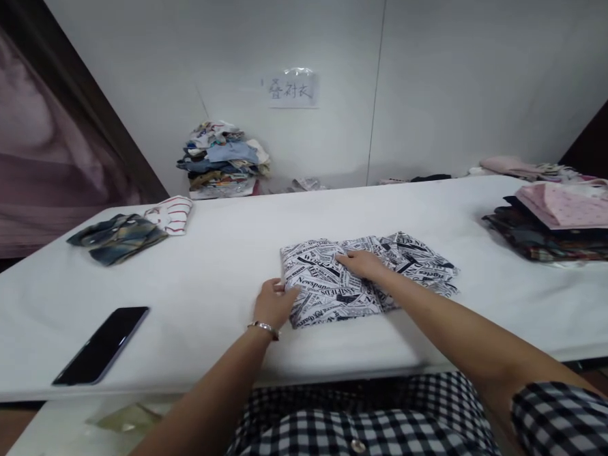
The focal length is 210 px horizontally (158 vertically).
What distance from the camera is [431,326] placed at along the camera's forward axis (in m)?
0.31

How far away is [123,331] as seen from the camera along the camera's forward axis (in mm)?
429

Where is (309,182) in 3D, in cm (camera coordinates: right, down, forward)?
(3.9, -45.3, 156.0)

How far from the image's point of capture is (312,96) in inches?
46.49

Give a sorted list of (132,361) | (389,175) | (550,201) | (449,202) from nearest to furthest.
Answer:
1. (132,361)
2. (550,201)
3. (449,202)
4. (389,175)

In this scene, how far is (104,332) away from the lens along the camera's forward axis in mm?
428

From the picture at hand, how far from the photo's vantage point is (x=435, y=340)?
307mm

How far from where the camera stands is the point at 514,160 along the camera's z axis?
5.168 feet

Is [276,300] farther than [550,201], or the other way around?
[550,201]

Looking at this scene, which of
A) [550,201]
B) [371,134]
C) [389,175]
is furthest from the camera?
[389,175]

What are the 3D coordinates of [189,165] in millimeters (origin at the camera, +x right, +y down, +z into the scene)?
(-644, -471, 1174)

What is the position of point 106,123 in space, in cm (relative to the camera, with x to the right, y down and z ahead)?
(-143.2, -100.4, 149.3)

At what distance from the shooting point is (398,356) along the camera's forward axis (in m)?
0.35

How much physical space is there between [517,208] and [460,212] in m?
0.16

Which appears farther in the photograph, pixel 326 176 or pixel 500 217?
pixel 326 176

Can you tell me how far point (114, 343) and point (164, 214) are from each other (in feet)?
1.85

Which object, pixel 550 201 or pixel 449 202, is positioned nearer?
pixel 550 201

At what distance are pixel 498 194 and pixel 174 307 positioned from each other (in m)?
1.21

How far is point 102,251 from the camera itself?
2.049ft

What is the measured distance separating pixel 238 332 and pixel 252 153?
1.16 metres

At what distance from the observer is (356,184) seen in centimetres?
161.2

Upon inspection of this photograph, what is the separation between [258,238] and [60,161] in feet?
4.54

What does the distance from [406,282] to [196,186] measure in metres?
1.24
